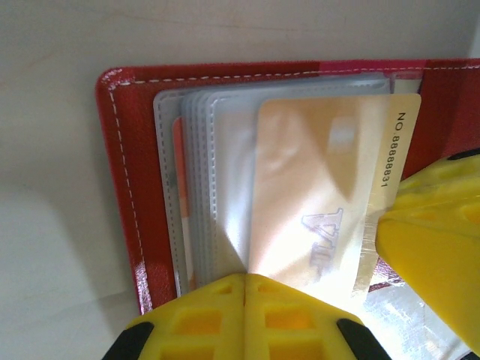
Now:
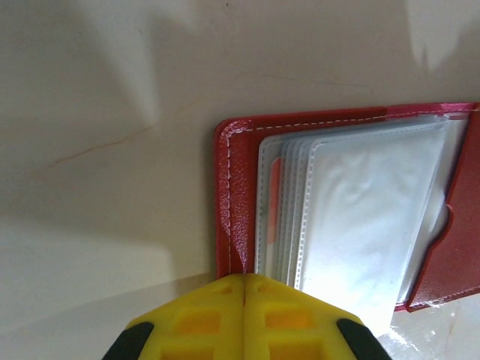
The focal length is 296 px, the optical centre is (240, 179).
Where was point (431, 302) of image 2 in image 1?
[392, 281]
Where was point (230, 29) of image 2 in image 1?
out of view
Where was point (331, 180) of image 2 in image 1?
[242, 144]
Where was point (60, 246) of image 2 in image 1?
out of view
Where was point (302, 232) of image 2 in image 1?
[213, 204]
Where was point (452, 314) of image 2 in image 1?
hidden
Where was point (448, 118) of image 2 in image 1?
[394, 76]
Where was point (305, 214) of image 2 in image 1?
[213, 183]
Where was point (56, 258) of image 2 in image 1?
out of view
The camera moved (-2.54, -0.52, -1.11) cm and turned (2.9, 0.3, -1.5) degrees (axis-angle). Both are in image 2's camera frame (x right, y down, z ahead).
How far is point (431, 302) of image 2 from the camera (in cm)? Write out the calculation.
Same point in image 1: (392, 281)
Lens distortion: small
Without the rotation = (392, 281) rotated by (-2.9, -0.3, 1.5) degrees = (390, 302)
Parallax in x = 390 - 431 = -41 px
Pixels from centre = 390 - 240 = 150 px
Depth = (focal length * move right - pixels from centre * move ahead) / parallax = (296 * (-2.54) - 150 * (-1.11)) / (-41) = (-751.84 - (-166.5)) / (-41) = -585.34 / (-41) = 14.3 cm
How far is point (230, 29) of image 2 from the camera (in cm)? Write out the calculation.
Same point in image 1: out of view, so can't triangulate
Depth ~ 7.0 cm
